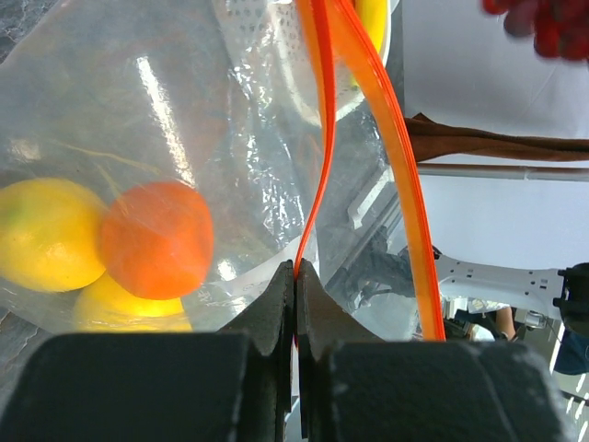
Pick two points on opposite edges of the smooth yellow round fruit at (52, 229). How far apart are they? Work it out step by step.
Actual size ≈ 7.9 cm
Opposite edges: (52, 180), (52, 291)
Size in the image = 291 − 180 = 111 px
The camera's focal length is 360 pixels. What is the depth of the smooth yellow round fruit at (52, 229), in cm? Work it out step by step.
Distance = focal length × actual size / size in the image = 360 × 7.9 / 111 = 25.6 cm
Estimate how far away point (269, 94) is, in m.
0.408
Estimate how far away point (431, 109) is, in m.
0.762
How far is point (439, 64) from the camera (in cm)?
71.1
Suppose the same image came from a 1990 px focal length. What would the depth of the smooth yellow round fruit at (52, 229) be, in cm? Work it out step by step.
Distance = focal length × actual size / size in the image = 1990 × 7.9 / 111 = 141.6 cm
